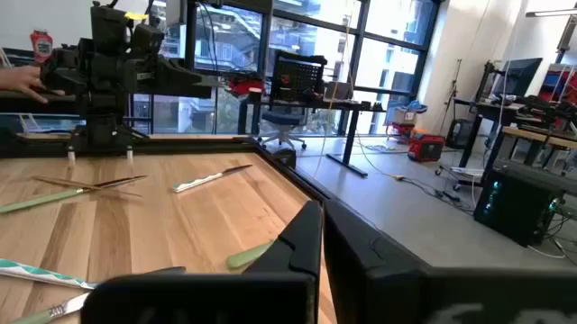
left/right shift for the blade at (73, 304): 0.223 meters left
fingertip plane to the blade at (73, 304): 0.116 meters
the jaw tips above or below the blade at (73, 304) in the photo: above
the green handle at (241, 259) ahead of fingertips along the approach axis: 0.207 meters
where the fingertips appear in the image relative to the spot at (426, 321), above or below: above
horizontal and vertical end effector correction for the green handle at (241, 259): 0.078 meters left, 0.190 meters down
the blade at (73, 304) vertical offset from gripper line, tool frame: 0.170 meters down
